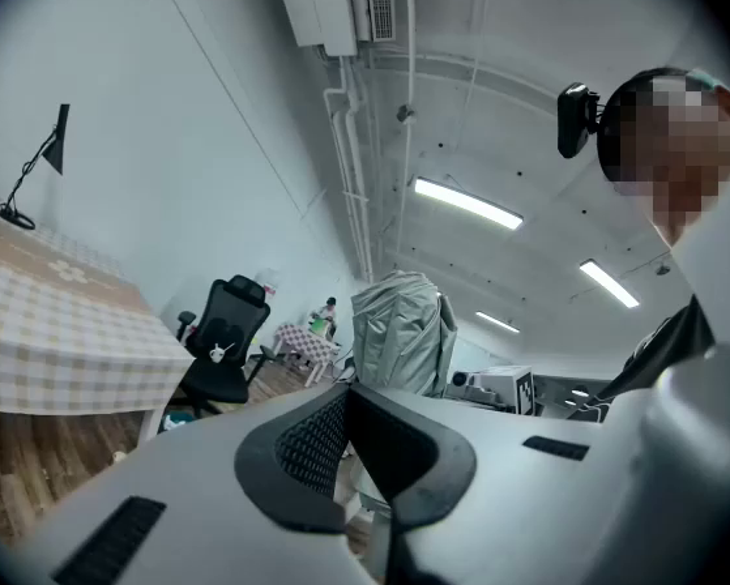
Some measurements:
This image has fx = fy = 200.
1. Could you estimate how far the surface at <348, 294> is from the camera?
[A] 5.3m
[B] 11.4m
[A] 5.3m
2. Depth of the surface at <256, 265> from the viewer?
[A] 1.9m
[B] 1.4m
[A] 1.9m
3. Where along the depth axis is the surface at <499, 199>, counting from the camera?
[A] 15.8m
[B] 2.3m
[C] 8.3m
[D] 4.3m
[B] 2.3m
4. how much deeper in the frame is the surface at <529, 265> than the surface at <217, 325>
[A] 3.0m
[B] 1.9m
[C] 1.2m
[B] 1.9m
